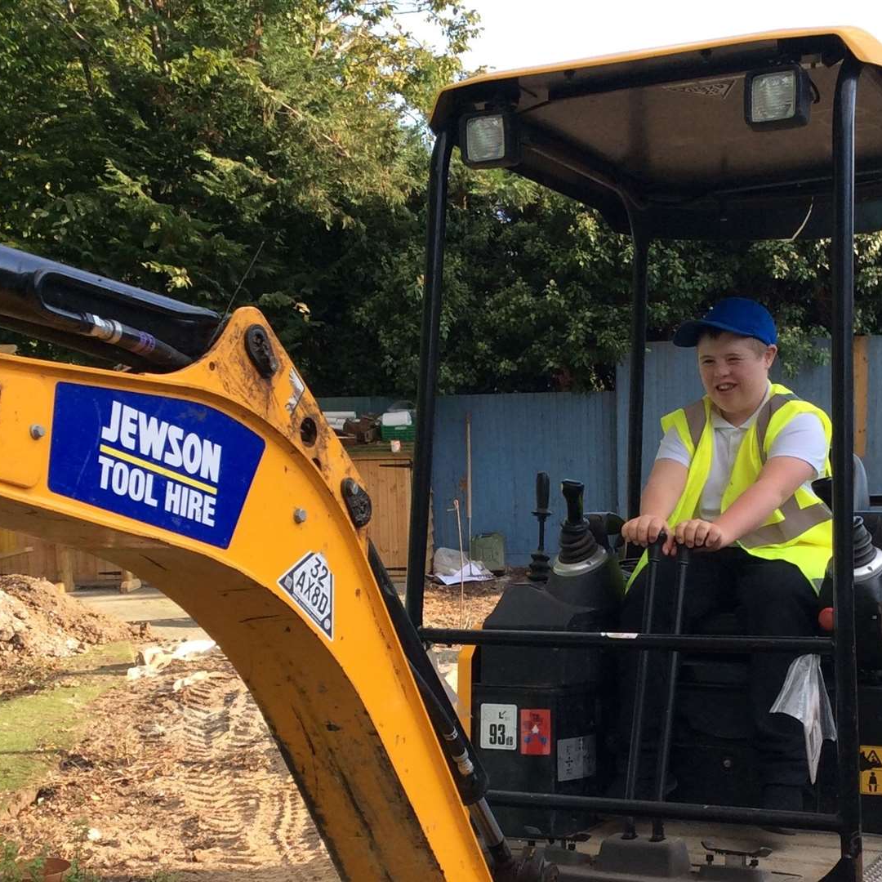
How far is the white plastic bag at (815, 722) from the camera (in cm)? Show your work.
Opposite edges: (789, 666), (816, 782)
Actual size ≈ 29.5 cm
Size in pixels = √((816 − 789)² + (782 − 666)²) = 119 px
Focal length ≈ 1090 px
Depth = focal length × actual size ÷ size in pixels = 1090 × 29.5 ÷ 119 = 270.2 cm
